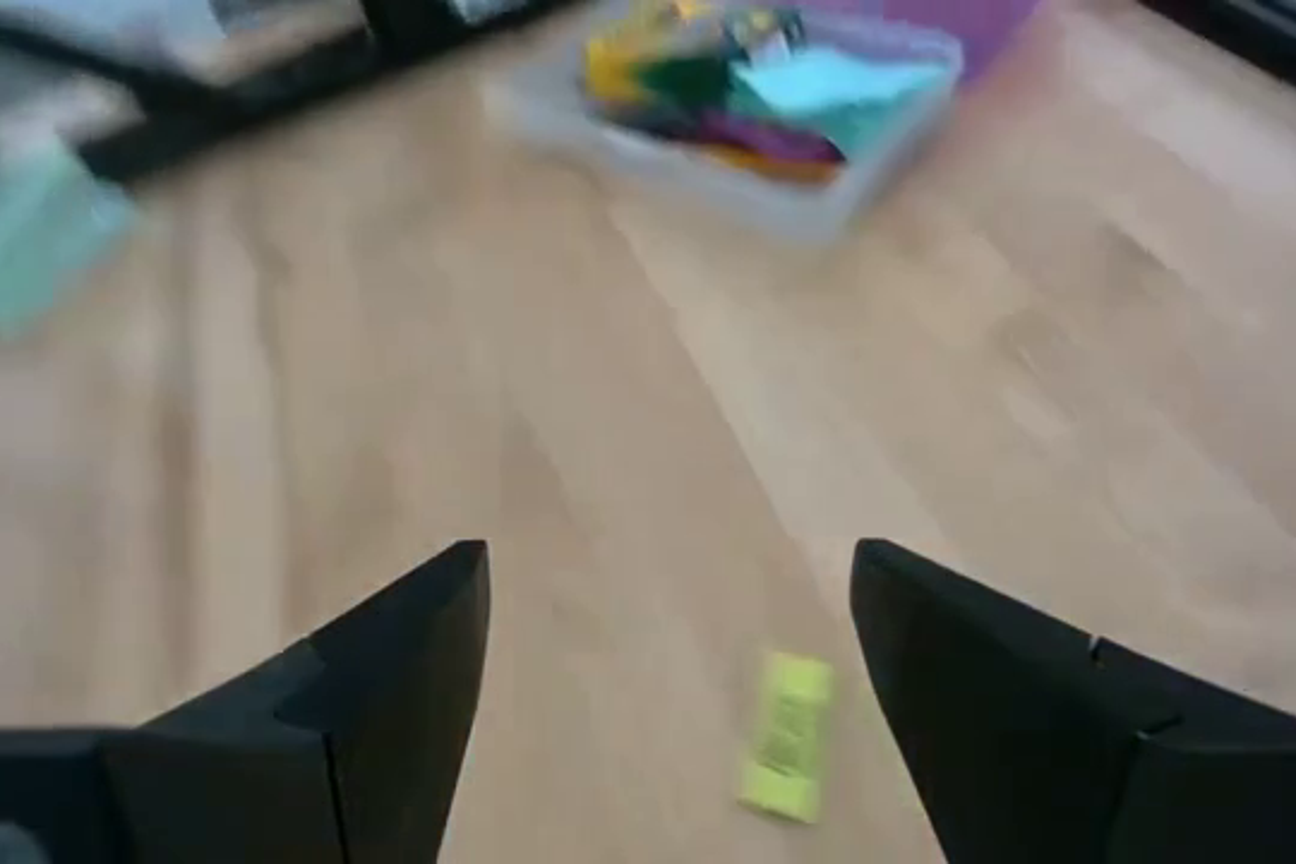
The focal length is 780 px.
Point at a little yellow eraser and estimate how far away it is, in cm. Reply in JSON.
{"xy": [778, 783], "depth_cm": 23.4}
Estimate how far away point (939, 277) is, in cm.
33.4
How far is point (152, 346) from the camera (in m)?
0.434
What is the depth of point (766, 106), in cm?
36.6
